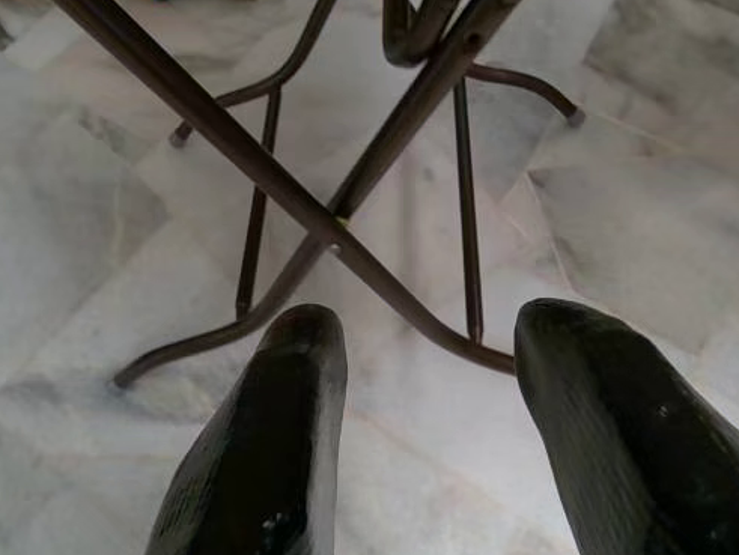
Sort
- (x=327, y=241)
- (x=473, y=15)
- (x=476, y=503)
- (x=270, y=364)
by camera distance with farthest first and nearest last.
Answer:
(x=476, y=503) → (x=327, y=241) → (x=473, y=15) → (x=270, y=364)

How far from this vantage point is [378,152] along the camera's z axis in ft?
1.428

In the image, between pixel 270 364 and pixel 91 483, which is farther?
pixel 91 483

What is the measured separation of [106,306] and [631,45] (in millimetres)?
948

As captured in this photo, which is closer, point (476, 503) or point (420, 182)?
point (476, 503)

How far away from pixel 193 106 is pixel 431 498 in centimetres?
50.9

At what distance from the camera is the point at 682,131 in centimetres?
93.8

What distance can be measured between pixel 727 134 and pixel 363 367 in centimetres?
67.4

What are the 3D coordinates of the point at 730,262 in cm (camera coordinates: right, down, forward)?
(49.6, -2.1, 82.9)

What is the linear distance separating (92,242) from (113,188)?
10.0 cm

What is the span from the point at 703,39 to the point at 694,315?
1.760 ft

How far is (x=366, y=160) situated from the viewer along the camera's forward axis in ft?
1.465

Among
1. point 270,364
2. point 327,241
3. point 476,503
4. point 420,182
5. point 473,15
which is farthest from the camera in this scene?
point 420,182

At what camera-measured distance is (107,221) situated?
91.5cm

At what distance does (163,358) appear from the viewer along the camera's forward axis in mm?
698

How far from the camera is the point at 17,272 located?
88.4 cm

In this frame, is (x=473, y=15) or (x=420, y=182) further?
(x=420, y=182)

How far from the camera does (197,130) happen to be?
0.387m

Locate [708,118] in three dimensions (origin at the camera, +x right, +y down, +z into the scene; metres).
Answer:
(0.531, -0.250, 0.947)

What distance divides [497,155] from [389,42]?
558 mm

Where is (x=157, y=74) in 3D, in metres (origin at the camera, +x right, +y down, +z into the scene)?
(-0.126, -0.120, 0.357)

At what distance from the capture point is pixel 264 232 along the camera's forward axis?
0.888 m

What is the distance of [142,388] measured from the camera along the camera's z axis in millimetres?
781
